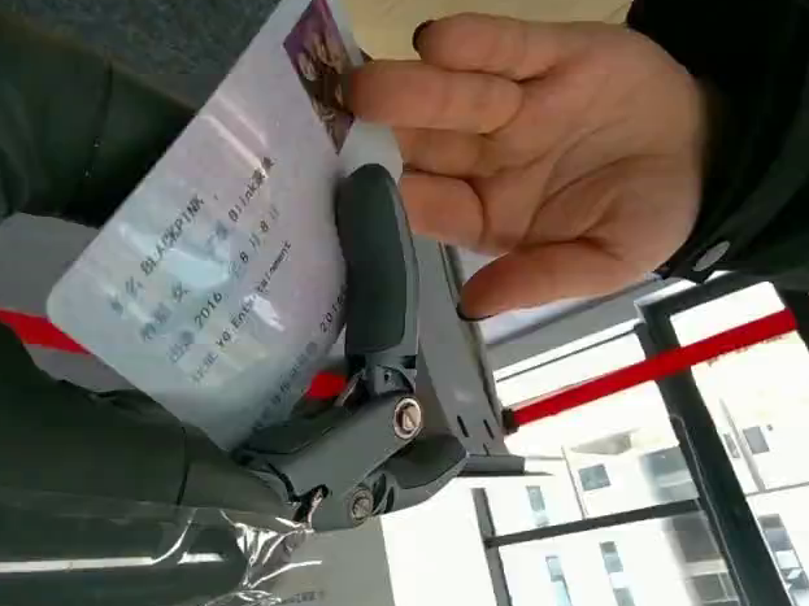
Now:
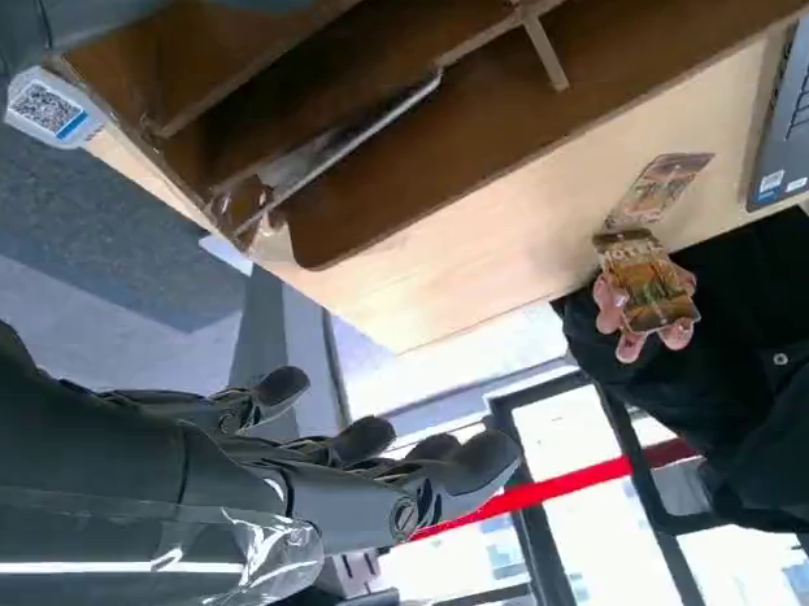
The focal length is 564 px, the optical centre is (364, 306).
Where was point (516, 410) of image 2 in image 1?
[673, 315]
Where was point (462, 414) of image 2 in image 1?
[610, 325]
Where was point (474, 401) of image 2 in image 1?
[624, 310]
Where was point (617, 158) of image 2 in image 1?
out of view
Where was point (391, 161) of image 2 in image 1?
out of view
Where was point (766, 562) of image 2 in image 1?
out of view
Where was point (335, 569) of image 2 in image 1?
[448, 425]
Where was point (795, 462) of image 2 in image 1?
out of view
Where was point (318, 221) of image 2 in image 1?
out of view
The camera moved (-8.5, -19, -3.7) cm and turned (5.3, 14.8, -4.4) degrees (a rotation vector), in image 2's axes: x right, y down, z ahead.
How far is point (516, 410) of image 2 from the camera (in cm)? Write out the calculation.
Match in image 1: (673, 315)
Lens distortion: small
With the camera's turn undone = (673, 315) rotated by (-5.3, -14.8, 4.4) degrees = (502, 381)
Disparity in y = 381 - 410 = -29 px
Pixels from centre = 381 - 306 = 75 px
Depth = (focal length * move down - pixels from centre * move ahead) / disparity = (564 * (-19) - 75 * (-3.7)) / (-29) = (-10716 - (-277.5)) / (-29) = -10438.5 / (-29) = 359.9 cm
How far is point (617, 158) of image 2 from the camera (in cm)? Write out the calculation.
Match in image 1: out of view, so can't triangulate
Estimated depth: about 40.2 cm
